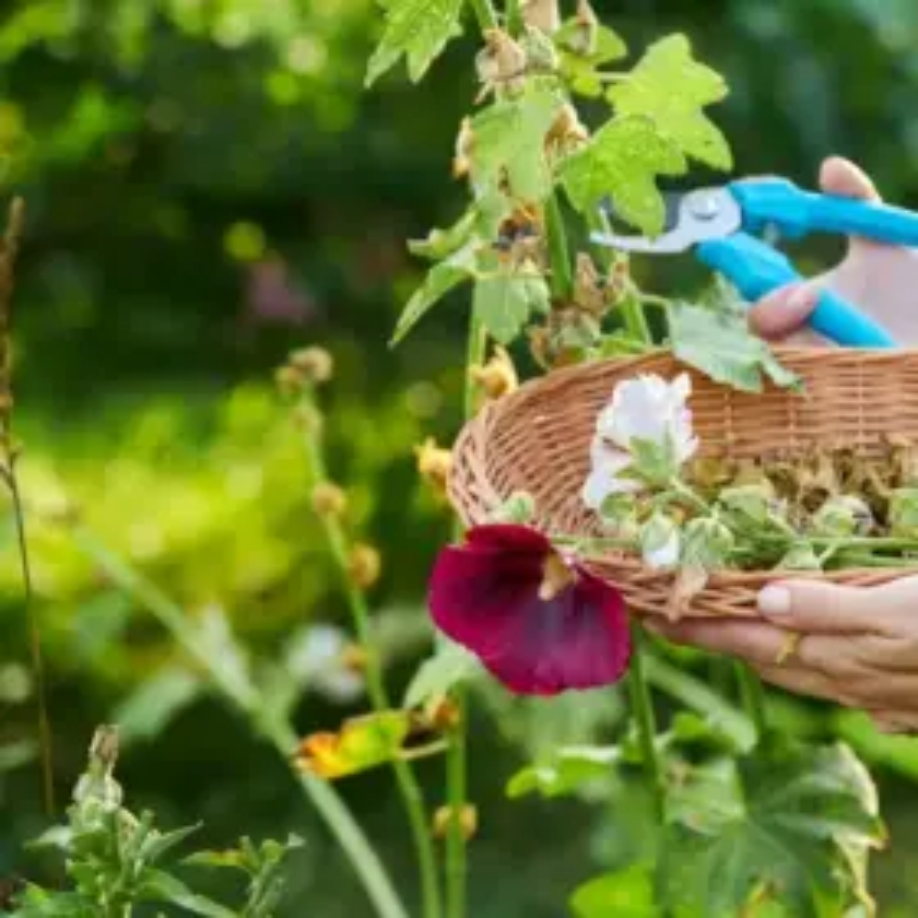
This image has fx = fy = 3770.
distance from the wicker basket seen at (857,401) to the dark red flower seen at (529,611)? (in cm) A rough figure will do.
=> Best guess: 26 cm.
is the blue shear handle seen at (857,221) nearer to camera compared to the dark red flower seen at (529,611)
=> No.
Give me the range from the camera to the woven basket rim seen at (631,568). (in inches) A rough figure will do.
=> About 57 in from the camera.
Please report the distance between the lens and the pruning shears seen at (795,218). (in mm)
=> Depth: 1701 mm.
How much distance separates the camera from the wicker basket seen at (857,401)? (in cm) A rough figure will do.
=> Approximately 165 cm.
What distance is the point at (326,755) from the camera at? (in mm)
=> The point at (326,755) sits about 1765 mm away.
